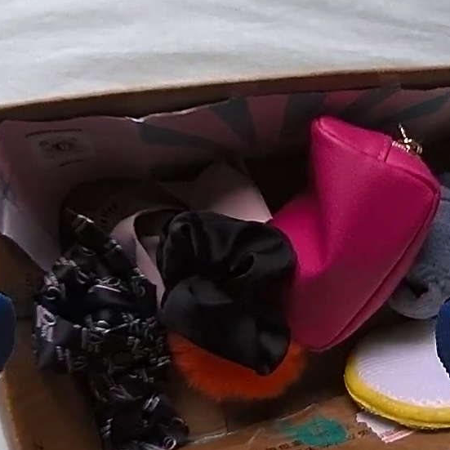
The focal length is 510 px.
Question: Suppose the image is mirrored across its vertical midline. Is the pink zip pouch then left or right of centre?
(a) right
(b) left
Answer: (b)

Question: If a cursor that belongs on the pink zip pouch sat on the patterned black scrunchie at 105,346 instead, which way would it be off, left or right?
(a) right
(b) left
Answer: (b)

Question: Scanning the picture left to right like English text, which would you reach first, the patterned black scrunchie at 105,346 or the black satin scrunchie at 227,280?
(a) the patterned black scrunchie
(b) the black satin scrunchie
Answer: (a)

